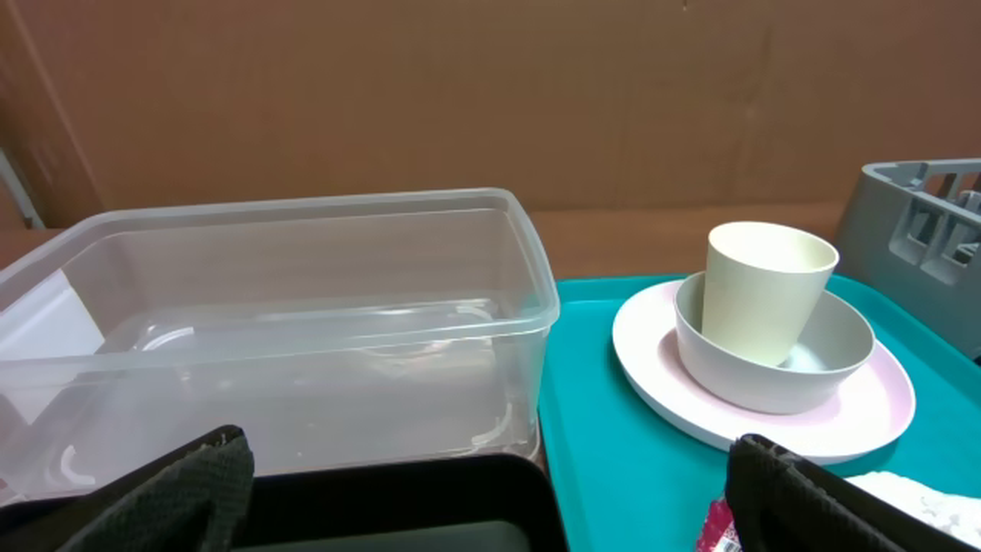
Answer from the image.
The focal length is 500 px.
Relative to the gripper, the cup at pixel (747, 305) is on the right.
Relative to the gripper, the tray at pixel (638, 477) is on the right.
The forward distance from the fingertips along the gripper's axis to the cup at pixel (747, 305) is 21cm.
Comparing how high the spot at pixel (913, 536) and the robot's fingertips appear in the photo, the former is lower.
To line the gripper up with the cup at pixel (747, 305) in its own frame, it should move 16cm to the right and 8cm down.
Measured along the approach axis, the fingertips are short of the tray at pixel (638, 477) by 13cm.
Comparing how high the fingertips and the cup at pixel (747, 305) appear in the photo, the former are lower.
